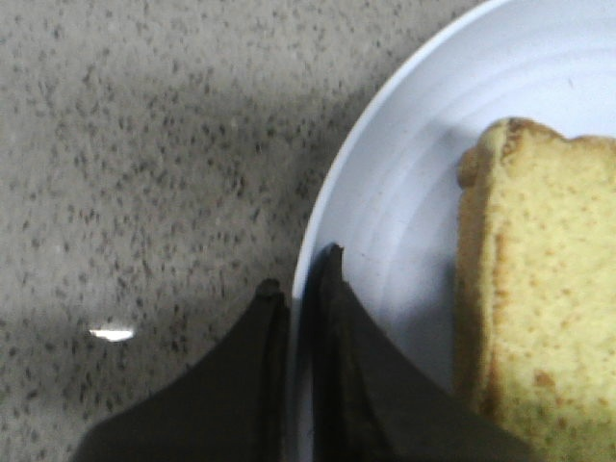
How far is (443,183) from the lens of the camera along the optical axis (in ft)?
0.502

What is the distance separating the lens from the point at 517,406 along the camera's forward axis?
120 millimetres

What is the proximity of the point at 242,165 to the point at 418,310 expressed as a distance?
0.072 m

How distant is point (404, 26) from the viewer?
0.156 meters

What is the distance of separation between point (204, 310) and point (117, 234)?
34 mm

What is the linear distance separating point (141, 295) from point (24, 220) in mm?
40

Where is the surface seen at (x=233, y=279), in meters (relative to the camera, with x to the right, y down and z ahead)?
(-0.023, 0.021, 0.143)

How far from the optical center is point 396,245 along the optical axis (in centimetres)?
15.0

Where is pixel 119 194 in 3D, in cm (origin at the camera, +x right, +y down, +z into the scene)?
(-5.7, -0.4, 14.2)

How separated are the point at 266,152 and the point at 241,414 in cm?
9.6

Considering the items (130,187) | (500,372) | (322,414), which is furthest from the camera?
(130,187)

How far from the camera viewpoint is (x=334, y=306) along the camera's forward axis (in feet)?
0.332

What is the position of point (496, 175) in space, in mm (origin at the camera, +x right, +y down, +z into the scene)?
(50, -9, 127)

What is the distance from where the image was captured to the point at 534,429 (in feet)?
0.389

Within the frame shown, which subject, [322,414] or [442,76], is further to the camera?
[442,76]

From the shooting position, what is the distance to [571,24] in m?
0.148

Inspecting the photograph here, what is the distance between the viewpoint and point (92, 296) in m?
0.139

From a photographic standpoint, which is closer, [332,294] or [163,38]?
[332,294]

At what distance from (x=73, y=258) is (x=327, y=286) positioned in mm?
78

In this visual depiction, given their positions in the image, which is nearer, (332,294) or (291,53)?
(332,294)

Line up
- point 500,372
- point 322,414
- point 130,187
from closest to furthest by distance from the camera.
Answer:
1. point 322,414
2. point 500,372
3. point 130,187

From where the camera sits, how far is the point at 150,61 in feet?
0.482

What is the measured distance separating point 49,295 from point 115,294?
1.8 cm
